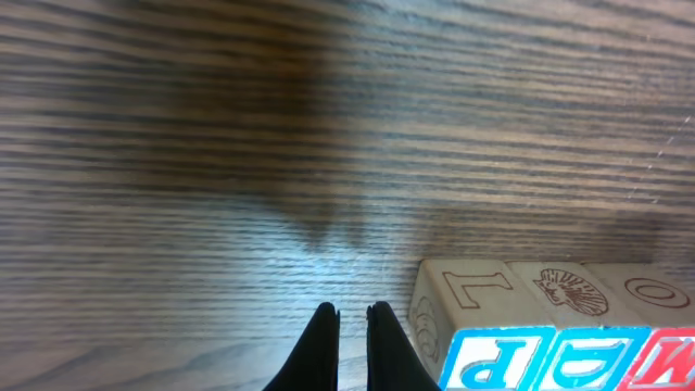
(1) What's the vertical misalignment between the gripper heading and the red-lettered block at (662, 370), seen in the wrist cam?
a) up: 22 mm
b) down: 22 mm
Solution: b
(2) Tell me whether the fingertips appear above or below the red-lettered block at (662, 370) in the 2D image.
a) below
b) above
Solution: b
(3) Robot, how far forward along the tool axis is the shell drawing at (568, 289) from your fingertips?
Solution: 16 mm.
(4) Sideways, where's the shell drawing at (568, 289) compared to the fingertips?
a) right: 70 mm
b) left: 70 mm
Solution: a
